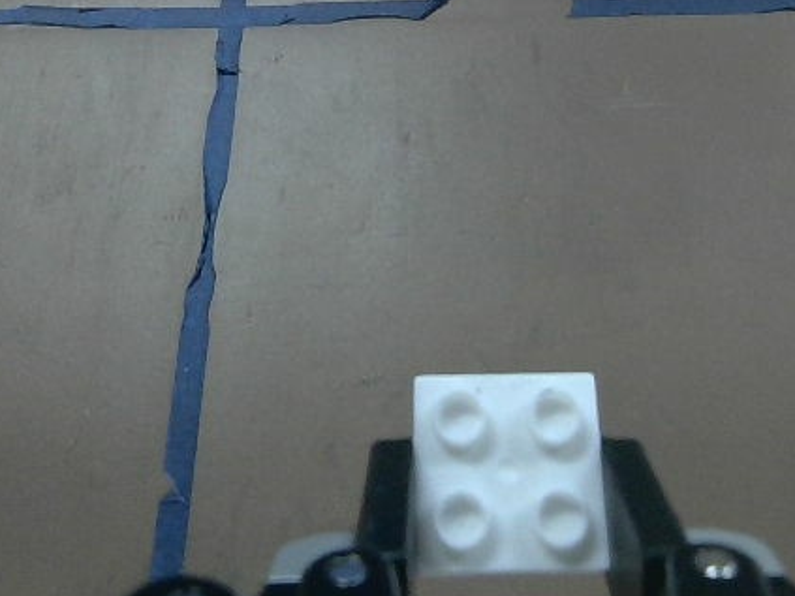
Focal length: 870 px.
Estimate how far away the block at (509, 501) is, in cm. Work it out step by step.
True size ≈ 3.1 cm
Edges: (507, 374), (511, 571)
Size in pixels = √((511 - 507)² + (571 - 374)²) = 197 px
Distance = focal length · true size / size in pixels = 870 · 3.1 / 197 = 13.7 cm
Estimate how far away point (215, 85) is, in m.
0.334
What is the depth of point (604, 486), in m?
0.146
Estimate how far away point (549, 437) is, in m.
0.145
